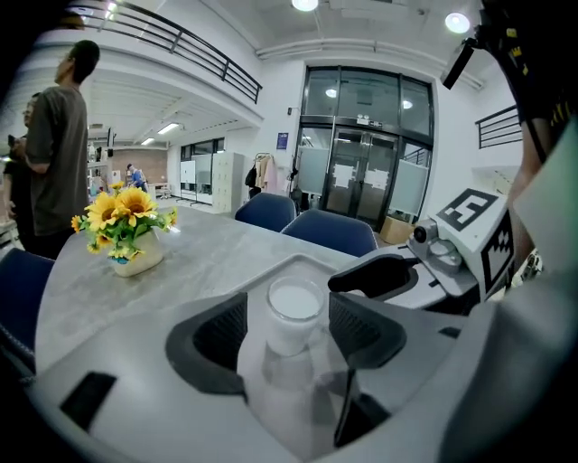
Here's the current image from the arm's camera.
### depth from camera for the spot at column 190, row 175
Measure in metres. Leave out the unit.
4.45

### How much is the distance from the spot at column 214, row 266 to the spot at column 312, row 113? Measure in metres. Leave out the unit.
4.39

### I need the actual distance from the spot at column 237, row 263 to the spot at column 193, row 144, not the on-screen one. Measure in metres. Leave out the unit.
7.11

### Let me know the depth of the spot at column 312, row 113. Measure in metres. Leave out the unit.
3.09

### Looking at this photo, is the spot at column 243, row 143 farther from the camera than the spot at column 193, row 144?
no

